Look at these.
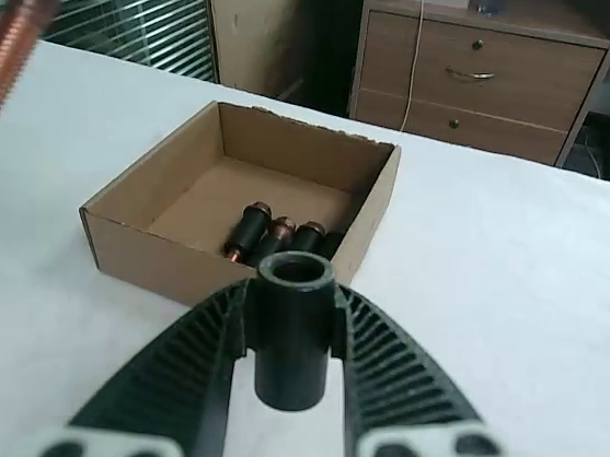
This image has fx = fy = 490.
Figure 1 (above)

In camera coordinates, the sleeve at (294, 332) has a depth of 12.7 centimeters.
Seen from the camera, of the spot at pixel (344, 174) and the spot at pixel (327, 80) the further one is the spot at pixel (327, 80).
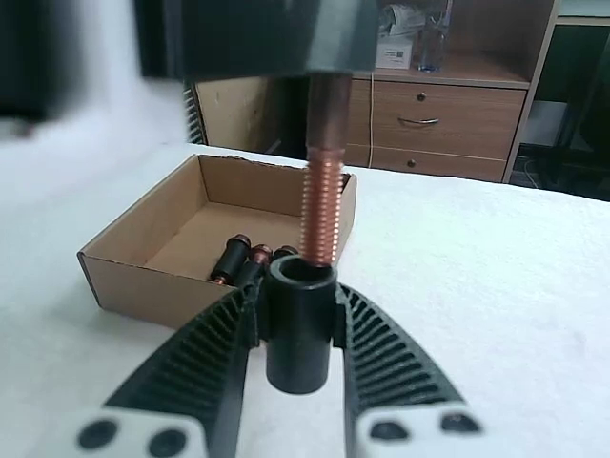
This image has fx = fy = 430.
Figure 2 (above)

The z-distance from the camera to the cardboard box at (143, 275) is 26.8 centimeters.
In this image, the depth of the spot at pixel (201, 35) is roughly 9.0 centimeters.
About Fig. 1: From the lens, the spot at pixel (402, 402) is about 8.9 centimeters away.
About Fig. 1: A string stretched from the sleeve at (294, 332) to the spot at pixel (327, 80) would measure 220.5 centimeters.
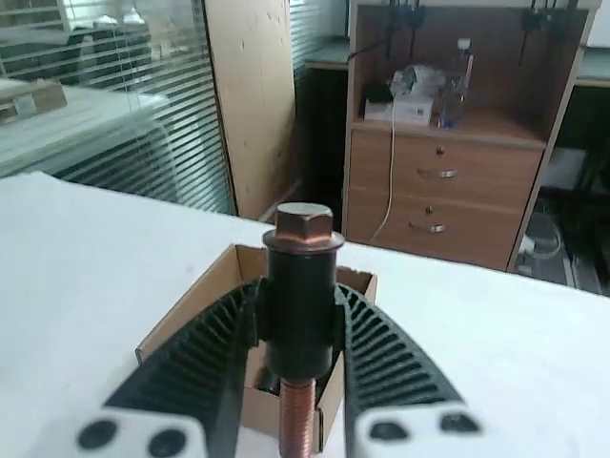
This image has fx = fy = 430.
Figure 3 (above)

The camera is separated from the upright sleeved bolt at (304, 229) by 12.0 centimeters.
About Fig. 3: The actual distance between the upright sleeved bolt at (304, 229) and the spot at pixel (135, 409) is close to 6.0 centimeters.
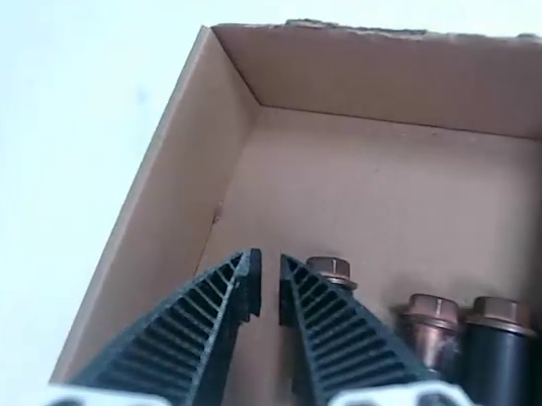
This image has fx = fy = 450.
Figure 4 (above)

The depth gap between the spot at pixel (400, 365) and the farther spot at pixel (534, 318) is 5.5 centimeters.
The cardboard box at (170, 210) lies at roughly 16.2 centimeters from the camera.
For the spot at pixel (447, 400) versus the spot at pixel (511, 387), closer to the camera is the spot at pixel (447, 400).
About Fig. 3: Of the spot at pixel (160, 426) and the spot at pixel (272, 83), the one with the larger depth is the spot at pixel (272, 83).
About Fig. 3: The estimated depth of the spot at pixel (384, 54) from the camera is 170.0 centimeters.
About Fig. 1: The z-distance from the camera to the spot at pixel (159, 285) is 29.6 centimeters.
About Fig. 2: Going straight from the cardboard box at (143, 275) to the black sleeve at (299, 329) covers 17.4 centimeters.
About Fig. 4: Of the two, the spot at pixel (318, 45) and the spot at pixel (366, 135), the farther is the spot at pixel (366, 135).
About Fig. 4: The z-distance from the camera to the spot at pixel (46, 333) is 20.0 centimeters.
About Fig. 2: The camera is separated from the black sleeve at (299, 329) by 12.7 centimeters.
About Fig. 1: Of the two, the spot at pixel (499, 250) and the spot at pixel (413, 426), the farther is the spot at pixel (499, 250).
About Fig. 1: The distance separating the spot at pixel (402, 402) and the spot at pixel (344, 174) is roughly 29.8 centimeters.
